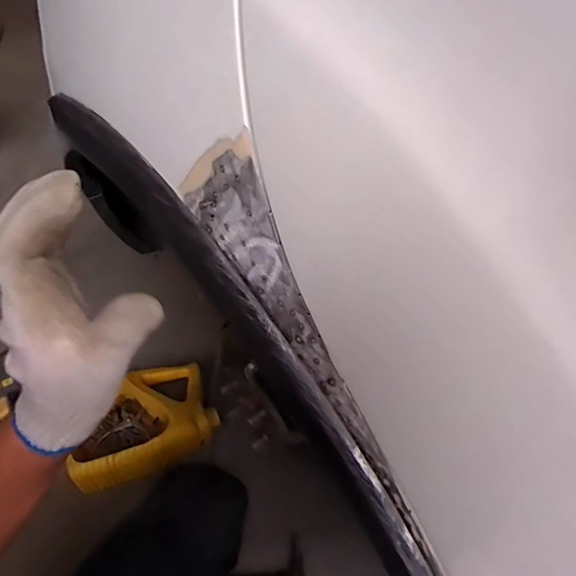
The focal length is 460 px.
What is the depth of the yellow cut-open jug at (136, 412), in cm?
98.6
